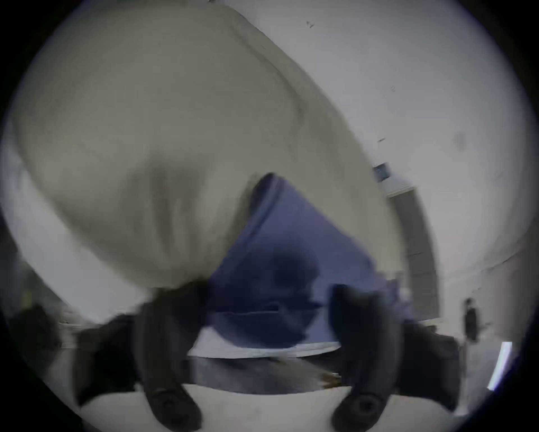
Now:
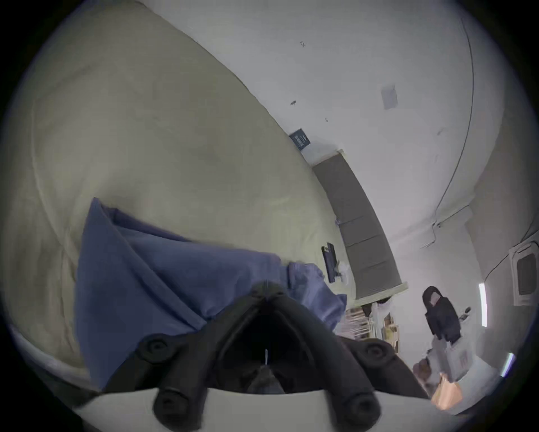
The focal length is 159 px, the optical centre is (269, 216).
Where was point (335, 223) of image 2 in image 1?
[405, 253]
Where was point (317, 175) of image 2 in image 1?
[396, 207]
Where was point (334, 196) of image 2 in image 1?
[407, 229]
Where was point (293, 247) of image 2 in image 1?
[389, 271]
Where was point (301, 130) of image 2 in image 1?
[385, 164]
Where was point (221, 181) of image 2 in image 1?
[373, 231]
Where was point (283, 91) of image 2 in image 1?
[376, 128]
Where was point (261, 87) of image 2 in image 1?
[358, 122]
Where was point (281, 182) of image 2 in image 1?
[384, 223]
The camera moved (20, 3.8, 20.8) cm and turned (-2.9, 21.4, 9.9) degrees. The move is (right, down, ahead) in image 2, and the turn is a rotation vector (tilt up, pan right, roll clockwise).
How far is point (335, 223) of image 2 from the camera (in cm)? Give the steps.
Match in image 1: (405, 253)
Lens distortion: too large to triangulate
Depth: about 95.0 cm
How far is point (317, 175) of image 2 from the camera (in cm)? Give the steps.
Match in image 1: (396, 207)
Lens distortion: too large to triangulate
Depth: about 125.5 cm
